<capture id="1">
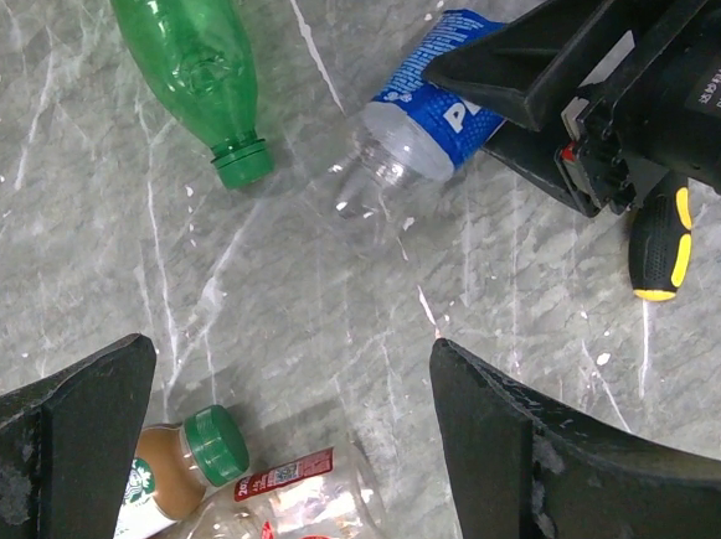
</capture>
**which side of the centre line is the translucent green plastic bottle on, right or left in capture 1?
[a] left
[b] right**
a

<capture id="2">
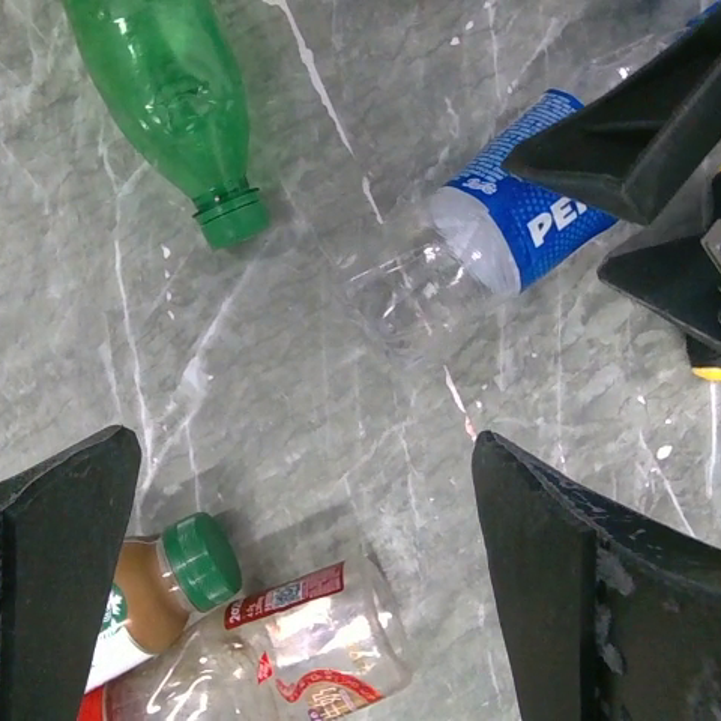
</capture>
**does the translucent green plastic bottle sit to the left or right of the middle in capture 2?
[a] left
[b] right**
a

